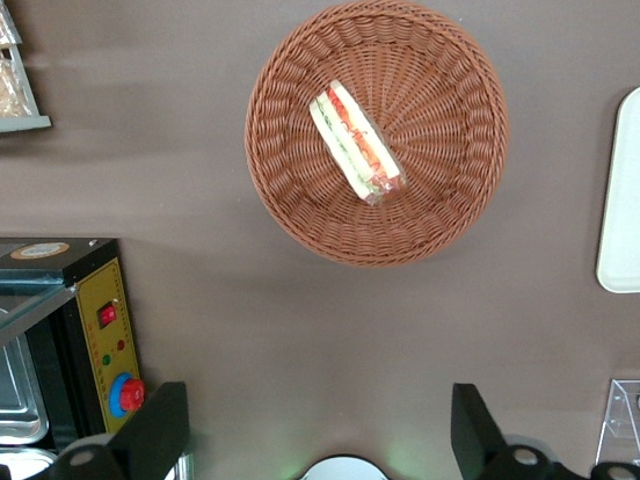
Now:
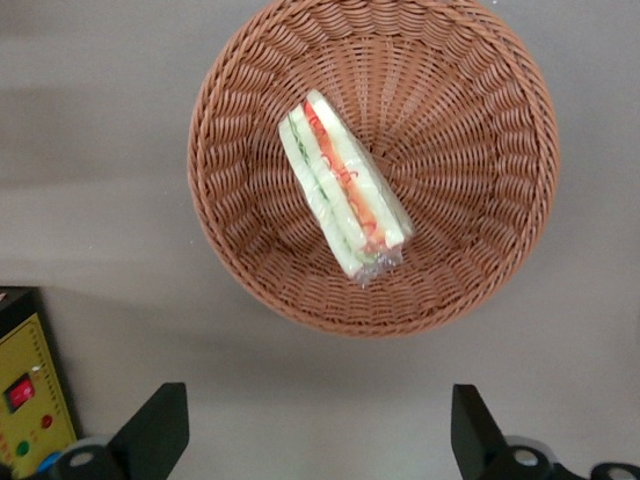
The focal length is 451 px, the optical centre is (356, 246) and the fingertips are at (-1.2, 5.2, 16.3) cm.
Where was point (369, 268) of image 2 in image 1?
[376, 194]
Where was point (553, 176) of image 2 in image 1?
[505, 138]
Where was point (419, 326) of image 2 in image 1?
[412, 256]
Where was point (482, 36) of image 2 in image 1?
[451, 40]
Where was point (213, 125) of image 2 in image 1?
[264, 105]
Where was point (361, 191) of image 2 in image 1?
[369, 143]
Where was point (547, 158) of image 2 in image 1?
[500, 125]
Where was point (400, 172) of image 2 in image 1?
[396, 140]
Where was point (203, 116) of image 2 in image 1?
[258, 97]
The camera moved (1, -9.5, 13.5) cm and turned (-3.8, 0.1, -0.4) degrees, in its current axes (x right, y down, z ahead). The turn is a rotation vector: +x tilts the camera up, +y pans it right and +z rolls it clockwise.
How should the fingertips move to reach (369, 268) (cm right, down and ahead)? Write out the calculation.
Match in image 1: (376, 194)
Lens distortion: small
With the camera's turn undone = (376, 194) rotated by (3.8, -0.1, 0.4) degrees = (376, 164)
Parallax in y = 164 - 268 = -104 px
Pixels from centre = 164 - 246 = -82 px
Depth = (focal length * move down - pixels from centre * move ahead) / parallax = (451 * (-9.5) - (-82) * 13.5) / (-104) = (-4284.5 - (-1107)) / (-104) = -3177.5 / (-104) = 30.6 cm
Right of the camera = (x - centre x) * depth / focal length = (369 - 356) * 30.6 / 451 = 0.9 cm
Down from the camera = (y - centre y) * depth / focal length = (268 - 246) * 30.6 / 451 = 1.5 cm
Offset = (right, down, depth) - fingertips = (0.9, 1.5, 30.6) - (-1.2, 5.2, 16.3) = (2.1, -3.7, 14.3) cm
Between the fingers? no
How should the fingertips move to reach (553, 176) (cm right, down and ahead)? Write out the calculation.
Match in image 1: (505, 138)
Lens distortion: small
With the camera's turn undone = (505, 138) rotated by (3.8, -0.1, 0.4) degrees = (508, 107)
Parallax in y = 107 - 176 = -69 px
Pixels from centre = 107 - 246 = -139 px
Depth = (focal length * move down - pixels from centre * move ahead) / parallax = (451 * (-9.5) - (-139) * 13.5) / (-69) = (-4284.5 - (-1876.5)) / (-69) = -2408 / (-69) = 34.9 cm
Right of the camera = (x - centre x) * depth / focal length = (553 - 356) * 34.9 / 451 = 15.2 cm
Down from the camera = (y - centre y) * depth / focal length = (176 - 246) * 34.9 / 451 = -5.4 cm
Offset = (right, down, depth) - fingertips = (15.2, -5.4, 34.9) - (-1.2, 5.2, 16.3) = (16.4, -10.6, 18.6) cm
Between the fingers? no
